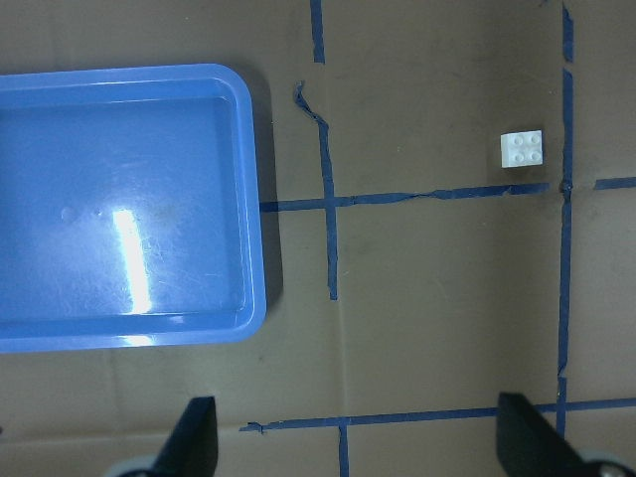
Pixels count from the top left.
To be in line with the tray @ (131, 226), the fingertips should slide 0.20 m left.
The approach depth from the fingertips to the tray @ (131, 226) is about 0.31 m.
The gripper-frame vertical offset from the gripper line to the tray @ (131, 226) comes out to 0.04 m up.
